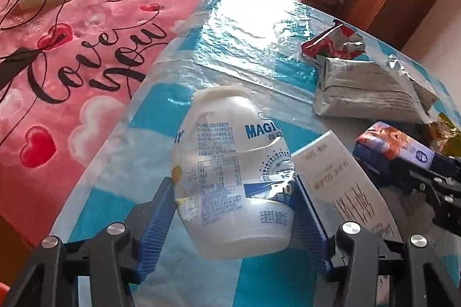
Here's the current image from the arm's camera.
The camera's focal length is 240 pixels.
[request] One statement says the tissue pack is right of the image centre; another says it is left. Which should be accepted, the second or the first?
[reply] The first.
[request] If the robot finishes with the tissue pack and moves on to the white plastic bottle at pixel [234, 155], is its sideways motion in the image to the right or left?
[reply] Left.
